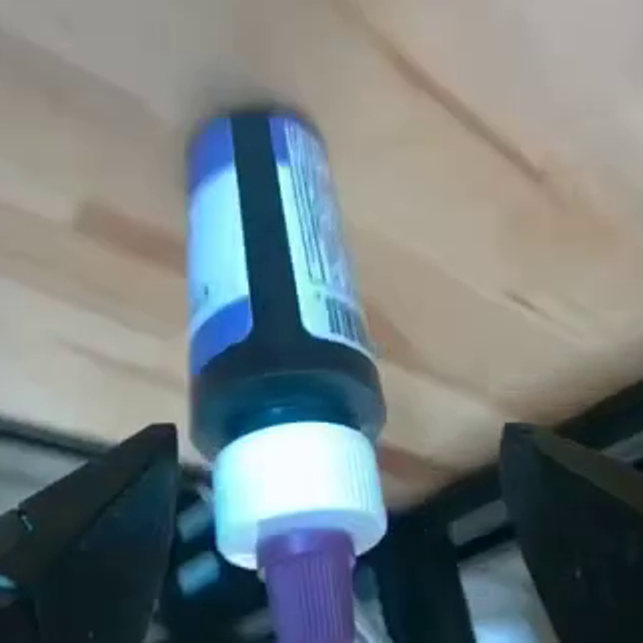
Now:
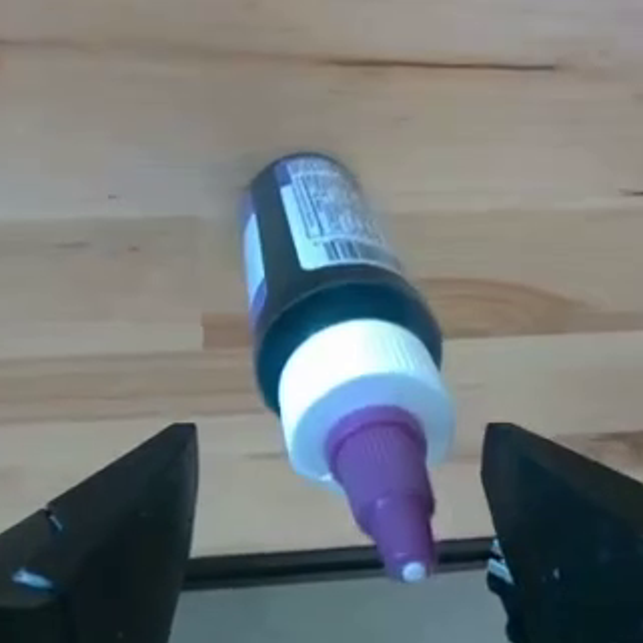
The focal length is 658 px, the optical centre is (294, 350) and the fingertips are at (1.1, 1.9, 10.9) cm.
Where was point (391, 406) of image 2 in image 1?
[337, 531]
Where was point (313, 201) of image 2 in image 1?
[313, 216]
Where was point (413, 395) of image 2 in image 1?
[359, 522]
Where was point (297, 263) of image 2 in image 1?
[298, 315]
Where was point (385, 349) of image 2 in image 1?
[351, 477]
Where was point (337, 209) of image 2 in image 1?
[334, 243]
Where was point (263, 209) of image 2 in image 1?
[251, 179]
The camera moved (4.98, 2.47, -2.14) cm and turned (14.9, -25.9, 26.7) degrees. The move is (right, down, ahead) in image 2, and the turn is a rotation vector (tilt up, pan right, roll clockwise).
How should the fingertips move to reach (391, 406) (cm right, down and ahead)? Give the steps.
Same point in image 1: (337, 531)
Lens distortion: small
With the camera's turn undone = (337, 531) rotated by (-14.9, 25.9, -26.7) degrees = (844, 651)
Parallax in x = 844 − 391 = 453 px
Pixels from centre = 844 − 294 = 550 px
Depth = (focal length × move right − pixels from centre × move ahead) ÷ parallax = (658 × 4.98 − 550 × (-2.14)) ÷ 453 = (3276.84 − (-1177)) ÷ 453 = 4453.84 ÷ 453 = 9.8 cm
Right of the camera = (x − centre x) × depth ÷ focal length = (391 − 294) × 9.8 ÷ 658 = 1.4 cm
Down from the camera = (y − centre y) × depth ÷ focal length = (406 − 350) × 9.8 ÷ 658 = 0.8 cm
From the fingertips = (right, down, depth) − fingertips = (1.4, 0.8, 9.8) − (1.1, 1.9, 10.9) = (0.3, -1.1, -1.1) cm
Between the fingers? maybe
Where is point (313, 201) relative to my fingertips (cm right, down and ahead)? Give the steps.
Same point in image 1: (313, 216)
Lens distortion: small
With the camera's turn undone = (313, 216) rotated by (-14.9, 25.9, -26.7) degrees = (593, 313)
Parallax in x = 593 − 313 = 280 px
Pixels from centre = 593 − 294 = 299 px
Depth = (focal length × move right − pixels from centre × move ahead) ÷ parallax = (658 × 4.98 − 299 × (-2.14)) ÷ 280 = (3276.84 − (-639.86)) ÷ 280 = 3916.7 ÷ 280 = 14.0 cm
Right of the camera = (x − centre x) × depth ÷ focal length = (313 − 294) × 14.0 ÷ 658 = 0.4 cm
Down from the camera = (y − centre y) × depth ÷ focal length = (201 − 350) × 14.0 ÷ 658 = -3.2 cm
From the fingertips = (right, down, depth) − fingertips = (0.4, -3.2, 14.0) − (1.1, 1.9, 10.9) = (-0.7, -5.1, 3.1) cm
Between the fingers? no
